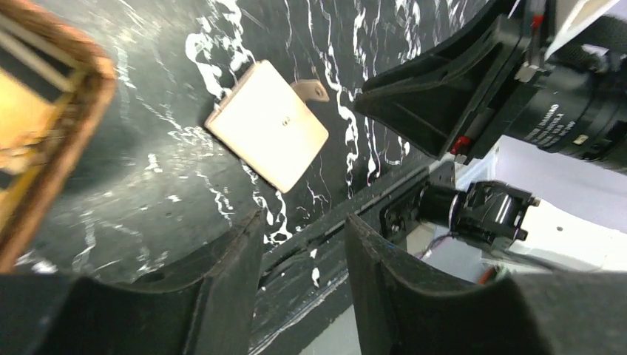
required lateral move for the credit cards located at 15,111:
left
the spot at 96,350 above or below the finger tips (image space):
below
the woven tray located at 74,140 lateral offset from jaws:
11.2 cm left
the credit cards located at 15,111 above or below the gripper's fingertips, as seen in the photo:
above
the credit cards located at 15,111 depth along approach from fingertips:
6.3 cm
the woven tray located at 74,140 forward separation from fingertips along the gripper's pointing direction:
3.2 cm
